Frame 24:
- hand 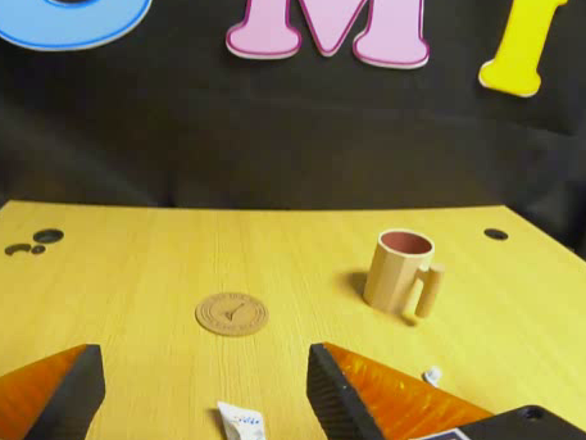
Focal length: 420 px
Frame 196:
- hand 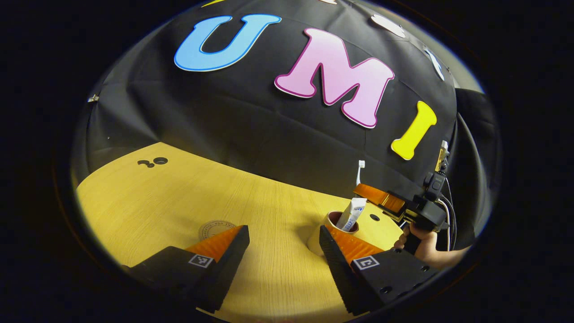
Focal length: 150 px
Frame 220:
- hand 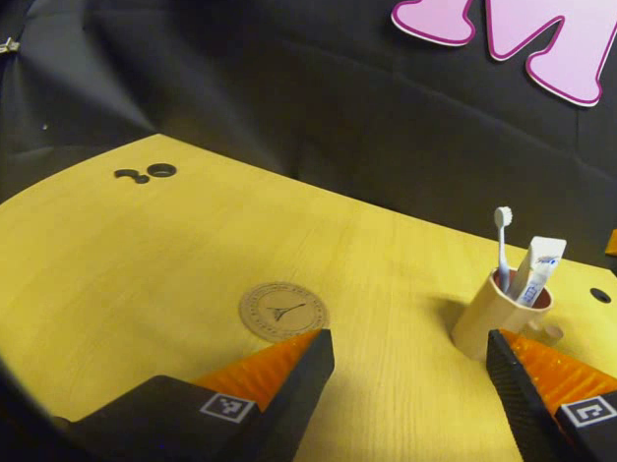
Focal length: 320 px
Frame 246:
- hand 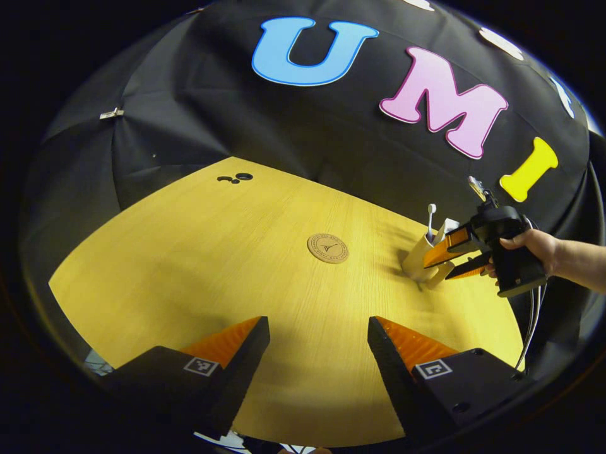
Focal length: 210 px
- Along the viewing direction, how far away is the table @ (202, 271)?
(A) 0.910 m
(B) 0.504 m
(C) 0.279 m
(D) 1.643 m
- (C)
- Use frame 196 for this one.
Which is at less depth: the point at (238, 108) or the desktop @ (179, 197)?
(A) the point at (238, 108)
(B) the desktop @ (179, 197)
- (B)
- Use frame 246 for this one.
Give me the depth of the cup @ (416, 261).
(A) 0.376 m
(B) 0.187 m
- (A)
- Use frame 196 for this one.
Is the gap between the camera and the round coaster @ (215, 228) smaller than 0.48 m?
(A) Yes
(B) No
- (A)
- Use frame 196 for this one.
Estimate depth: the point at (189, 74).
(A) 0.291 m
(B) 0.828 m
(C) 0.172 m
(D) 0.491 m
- (A)
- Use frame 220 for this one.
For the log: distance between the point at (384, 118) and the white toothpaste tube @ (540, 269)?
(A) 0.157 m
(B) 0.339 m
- (B)
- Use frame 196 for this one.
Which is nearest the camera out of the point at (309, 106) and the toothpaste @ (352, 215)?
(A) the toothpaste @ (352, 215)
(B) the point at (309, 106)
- (A)
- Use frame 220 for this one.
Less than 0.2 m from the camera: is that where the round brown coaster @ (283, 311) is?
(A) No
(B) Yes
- (A)
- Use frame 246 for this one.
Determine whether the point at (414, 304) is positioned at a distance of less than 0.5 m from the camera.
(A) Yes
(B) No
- (A)
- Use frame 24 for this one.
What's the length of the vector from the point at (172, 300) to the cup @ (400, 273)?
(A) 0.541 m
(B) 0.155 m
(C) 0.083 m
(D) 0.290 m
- (D)
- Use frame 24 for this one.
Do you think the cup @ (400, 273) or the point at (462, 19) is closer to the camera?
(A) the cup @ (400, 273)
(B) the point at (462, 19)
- (A)
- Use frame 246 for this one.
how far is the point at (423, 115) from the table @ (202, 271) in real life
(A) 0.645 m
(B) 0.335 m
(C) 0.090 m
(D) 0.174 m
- (A)
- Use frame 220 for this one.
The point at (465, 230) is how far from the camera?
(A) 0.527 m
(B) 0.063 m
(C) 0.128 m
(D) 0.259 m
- (A)
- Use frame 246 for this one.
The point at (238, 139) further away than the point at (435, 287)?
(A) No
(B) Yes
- (B)
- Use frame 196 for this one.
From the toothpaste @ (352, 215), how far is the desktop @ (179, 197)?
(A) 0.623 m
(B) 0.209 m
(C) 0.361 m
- (C)
